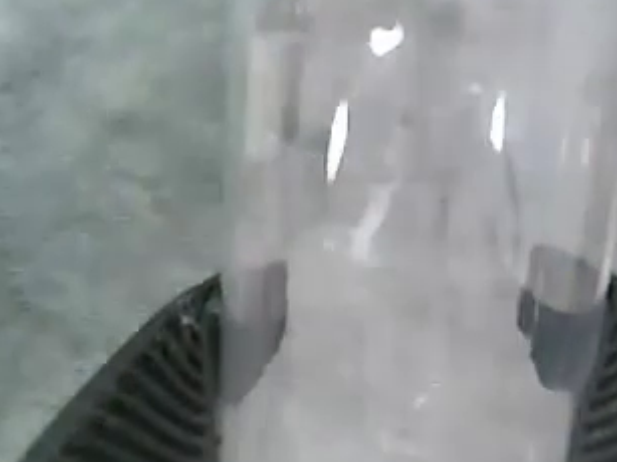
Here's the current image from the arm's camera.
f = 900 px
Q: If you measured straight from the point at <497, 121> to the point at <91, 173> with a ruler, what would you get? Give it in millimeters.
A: around 81 millimeters
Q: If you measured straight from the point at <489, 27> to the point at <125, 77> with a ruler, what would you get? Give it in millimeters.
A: around 71 millimeters
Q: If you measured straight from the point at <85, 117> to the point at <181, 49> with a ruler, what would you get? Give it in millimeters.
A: around 23 millimeters
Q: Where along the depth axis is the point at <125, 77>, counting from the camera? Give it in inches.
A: around 6.9 inches
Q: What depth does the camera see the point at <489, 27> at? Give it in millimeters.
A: around 145 millimeters
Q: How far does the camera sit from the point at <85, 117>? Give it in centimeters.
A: around 18.0 centimeters
